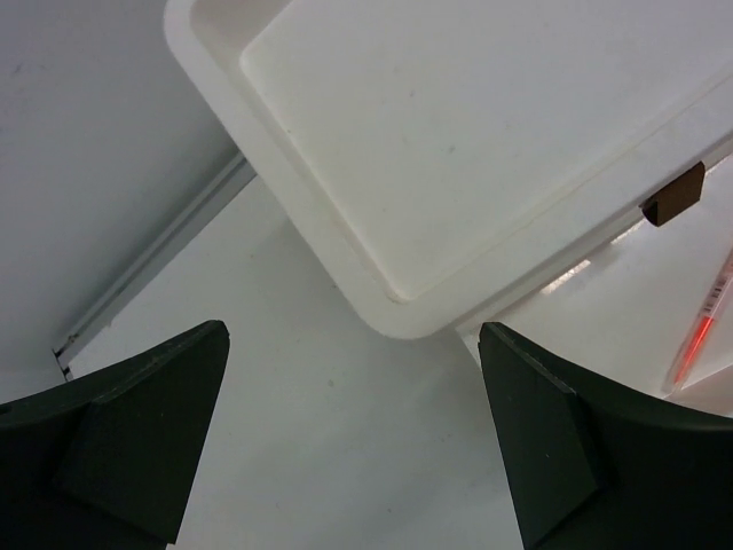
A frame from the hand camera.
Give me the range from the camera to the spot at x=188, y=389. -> about 11.9 centimetres
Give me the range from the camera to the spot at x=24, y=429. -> about 6.4 centimetres
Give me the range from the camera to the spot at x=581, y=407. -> about 7.9 centimetres
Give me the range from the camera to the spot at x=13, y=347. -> about 59.7 centimetres
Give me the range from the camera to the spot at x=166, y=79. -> about 43.3 centimetres
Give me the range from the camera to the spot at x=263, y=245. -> about 49.8 centimetres
